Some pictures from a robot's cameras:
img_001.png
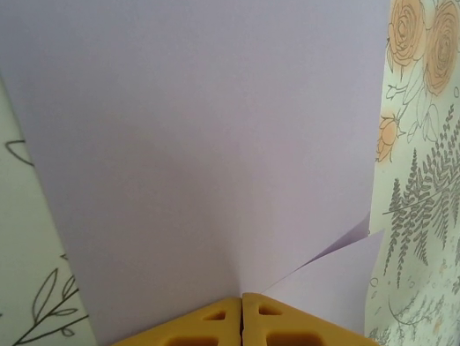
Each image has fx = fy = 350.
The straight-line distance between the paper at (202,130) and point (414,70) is 10.7cm.
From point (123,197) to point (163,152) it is 1.1cm.
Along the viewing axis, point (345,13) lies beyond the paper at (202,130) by 2.5cm.
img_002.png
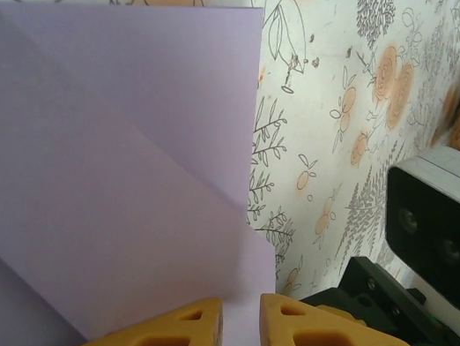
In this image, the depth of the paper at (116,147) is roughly 6.1cm.
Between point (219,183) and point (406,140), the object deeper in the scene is point (406,140).
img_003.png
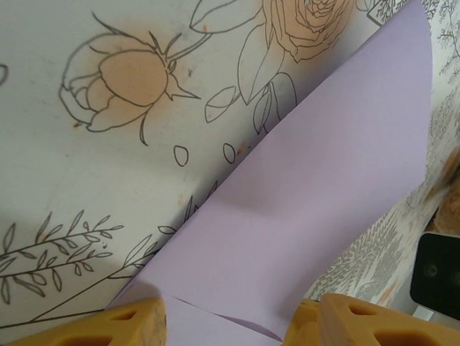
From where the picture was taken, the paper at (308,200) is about 11.5cm away.
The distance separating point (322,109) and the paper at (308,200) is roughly 3.1cm.
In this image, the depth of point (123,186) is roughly 6.9cm.
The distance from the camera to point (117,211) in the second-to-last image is 6.4cm.
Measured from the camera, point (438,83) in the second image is 28.3cm away.
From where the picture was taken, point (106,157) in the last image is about 6.4cm away.
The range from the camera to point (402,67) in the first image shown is 13.0cm.
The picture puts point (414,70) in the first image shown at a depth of 13.8cm.
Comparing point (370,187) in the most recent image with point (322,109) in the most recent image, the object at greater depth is point (370,187) in the most recent image.
